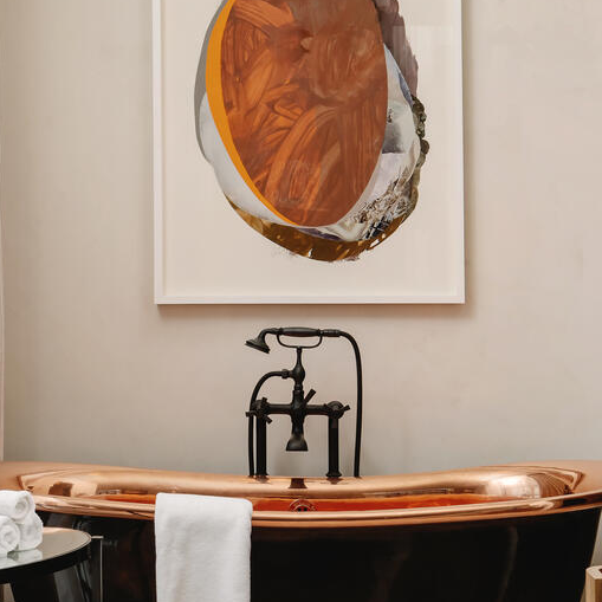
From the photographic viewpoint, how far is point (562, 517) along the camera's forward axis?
1995mm

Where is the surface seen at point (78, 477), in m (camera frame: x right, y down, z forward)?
(-0.60, 0.47, 2.37)

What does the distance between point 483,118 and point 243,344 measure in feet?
3.28

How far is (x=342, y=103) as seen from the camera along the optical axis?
8.74ft

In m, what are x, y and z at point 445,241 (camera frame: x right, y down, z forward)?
(0.44, -0.18, 2.66)

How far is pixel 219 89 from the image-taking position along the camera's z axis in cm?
266

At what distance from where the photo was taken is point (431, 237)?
2.66 m

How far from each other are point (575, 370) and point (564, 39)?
1005mm

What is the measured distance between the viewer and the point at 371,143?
2666 mm

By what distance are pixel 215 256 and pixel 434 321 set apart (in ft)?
2.26

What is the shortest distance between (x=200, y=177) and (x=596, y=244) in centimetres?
122

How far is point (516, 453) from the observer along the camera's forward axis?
2.65 metres

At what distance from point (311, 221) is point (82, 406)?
2.91 ft

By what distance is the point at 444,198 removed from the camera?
8.75 ft

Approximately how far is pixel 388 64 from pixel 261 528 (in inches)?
57.8

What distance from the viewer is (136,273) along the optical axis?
8.79ft

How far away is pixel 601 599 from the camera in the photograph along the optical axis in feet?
4.87

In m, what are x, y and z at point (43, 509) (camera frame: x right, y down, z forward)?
(-0.56, 0.45, 1.92)
